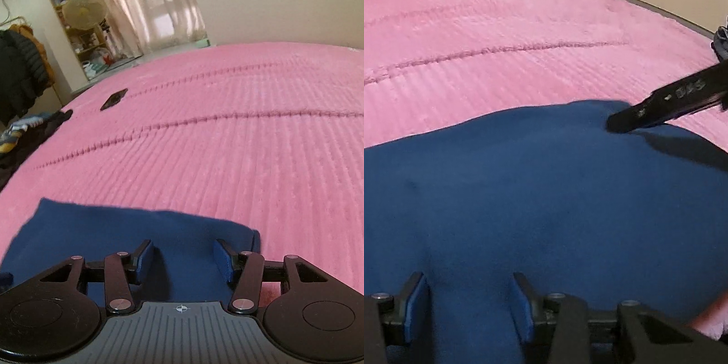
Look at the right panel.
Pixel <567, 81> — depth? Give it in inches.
Maybe 16.8 in.
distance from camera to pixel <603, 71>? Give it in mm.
Approximately 483 mm.
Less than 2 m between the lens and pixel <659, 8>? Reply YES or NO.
YES
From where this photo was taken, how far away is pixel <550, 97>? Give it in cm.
About 38.0 cm.
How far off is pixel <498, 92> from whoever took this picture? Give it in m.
About 0.372 m.
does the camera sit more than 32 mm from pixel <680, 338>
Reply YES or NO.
YES
